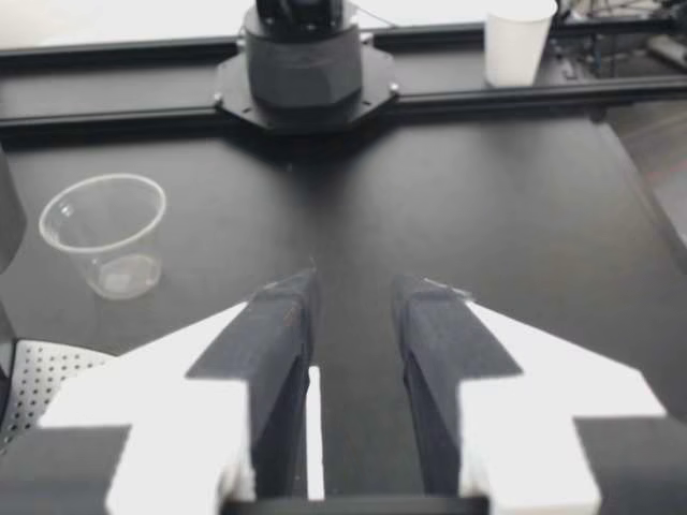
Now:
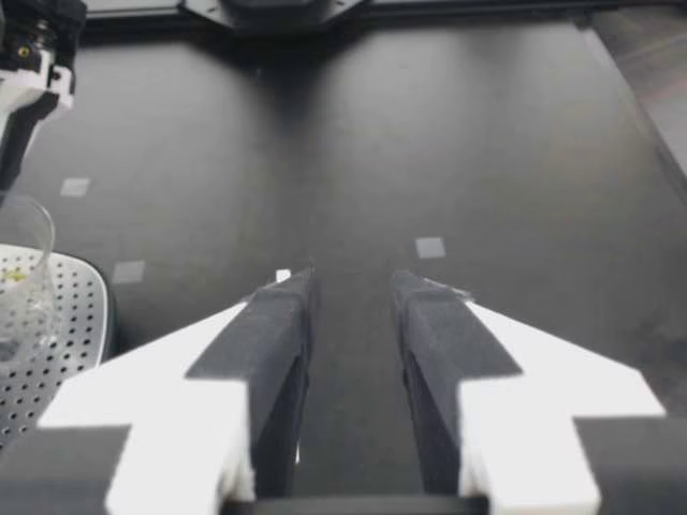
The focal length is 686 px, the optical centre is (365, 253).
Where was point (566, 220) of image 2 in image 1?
[585, 314]
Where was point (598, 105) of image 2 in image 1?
[614, 198]
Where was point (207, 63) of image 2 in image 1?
[242, 159]
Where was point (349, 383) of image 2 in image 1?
[377, 479]
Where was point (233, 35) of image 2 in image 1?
[266, 134]
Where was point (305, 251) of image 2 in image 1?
[334, 345]
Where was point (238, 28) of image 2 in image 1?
[271, 128]
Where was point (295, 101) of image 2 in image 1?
[325, 196]
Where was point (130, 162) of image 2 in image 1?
[169, 257]
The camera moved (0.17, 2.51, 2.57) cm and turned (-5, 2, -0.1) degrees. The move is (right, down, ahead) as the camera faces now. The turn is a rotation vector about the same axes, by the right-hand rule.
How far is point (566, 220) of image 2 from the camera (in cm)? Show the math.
Same point in image 1: (585, 314)
Lens distortion: small
Without the rotation = (585, 314) rotated by (5, -2, 0.1) degrees = (558, 254)
Disparity in y = 254 - 220 = 34 px
Pixels from centre = 254 - 253 = 1 px
Depth = (focal length * move down - pixels from centre * move ahead) / disparity = (686 * 2.51 - 1 * 2.57) / 34 = (1721.86 - 2.57) / 34 = 1719.29 / 34 = 50.6 cm
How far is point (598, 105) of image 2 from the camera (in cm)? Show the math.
Same point in image 1: (614, 198)
Lens distortion: small
Without the rotation = (614, 198) rotated by (5, -2, 0.1) degrees = (590, 139)
Disparity in y = 139 - 105 = 34 px
Pixels from centre = 139 - 253 = -114 px
Depth = (focal length * move down - pixels from centre * move ahead) / disparity = (686 * 2.51 - (-114) * 2.57) / 34 = (1721.86 - (-292.98)) / 34 = 2014.84 / 34 = 59.3 cm
